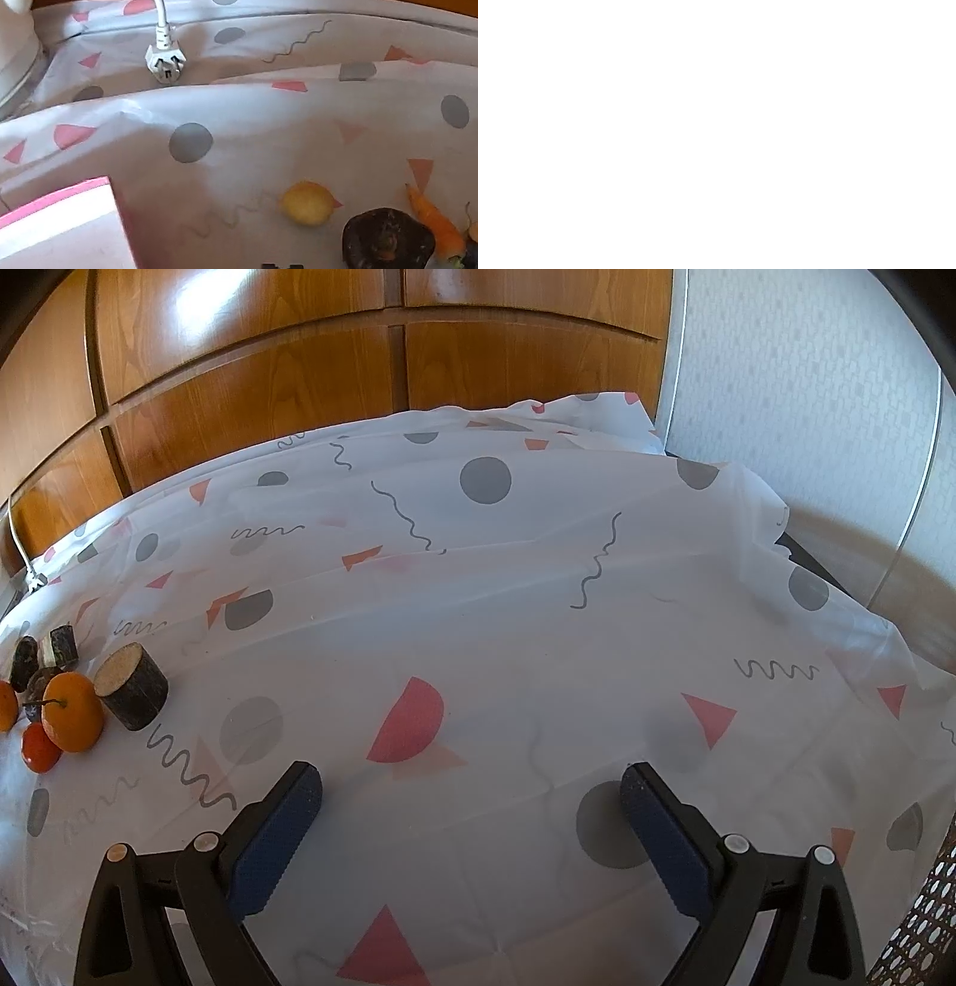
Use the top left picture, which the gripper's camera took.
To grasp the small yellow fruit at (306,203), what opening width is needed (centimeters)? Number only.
2.9
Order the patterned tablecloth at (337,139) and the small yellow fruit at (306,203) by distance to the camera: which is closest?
small yellow fruit
